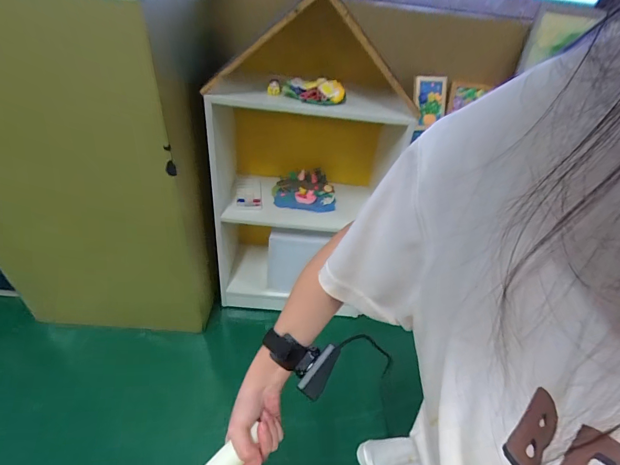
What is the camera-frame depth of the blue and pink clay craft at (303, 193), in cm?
132.4
